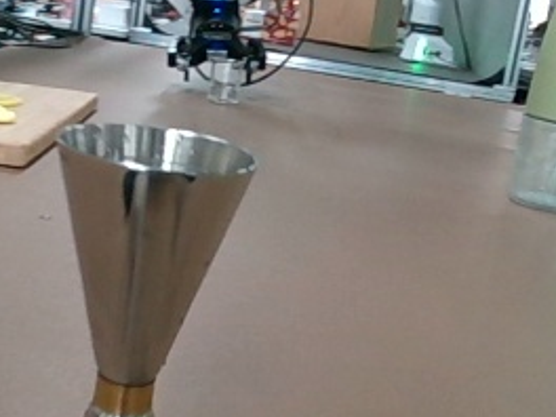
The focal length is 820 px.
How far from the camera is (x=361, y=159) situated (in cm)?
88.9

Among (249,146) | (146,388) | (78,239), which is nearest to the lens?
(78,239)

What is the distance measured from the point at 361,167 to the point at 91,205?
0.668 metres

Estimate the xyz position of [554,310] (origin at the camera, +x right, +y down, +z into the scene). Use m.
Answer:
(0.162, 0.059, 0.494)

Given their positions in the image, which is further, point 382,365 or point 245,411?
point 382,365

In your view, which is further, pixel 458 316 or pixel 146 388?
pixel 458 316

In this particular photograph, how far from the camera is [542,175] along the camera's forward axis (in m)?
0.776

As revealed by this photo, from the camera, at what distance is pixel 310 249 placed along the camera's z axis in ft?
1.742

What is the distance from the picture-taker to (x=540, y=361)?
0.412 metres

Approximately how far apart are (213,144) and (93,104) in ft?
2.384

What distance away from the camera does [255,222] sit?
0.572 m

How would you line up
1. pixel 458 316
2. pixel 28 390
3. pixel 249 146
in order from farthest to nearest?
pixel 249 146
pixel 458 316
pixel 28 390

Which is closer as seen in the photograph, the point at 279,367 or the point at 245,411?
the point at 245,411

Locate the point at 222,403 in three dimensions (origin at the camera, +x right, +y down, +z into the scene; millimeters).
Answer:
(-22, 74, 315)

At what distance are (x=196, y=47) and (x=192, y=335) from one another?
83.2cm

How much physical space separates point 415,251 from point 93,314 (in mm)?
397

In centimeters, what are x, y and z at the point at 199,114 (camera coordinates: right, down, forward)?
(-9.9, -11.7, 101.1)

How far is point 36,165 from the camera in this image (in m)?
0.624

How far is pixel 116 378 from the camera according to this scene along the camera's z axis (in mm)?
203

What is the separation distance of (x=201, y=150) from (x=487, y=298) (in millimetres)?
331

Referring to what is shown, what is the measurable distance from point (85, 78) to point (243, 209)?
0.635 metres

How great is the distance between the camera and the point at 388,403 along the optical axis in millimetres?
339

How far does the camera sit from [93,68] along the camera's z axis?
1.321 meters
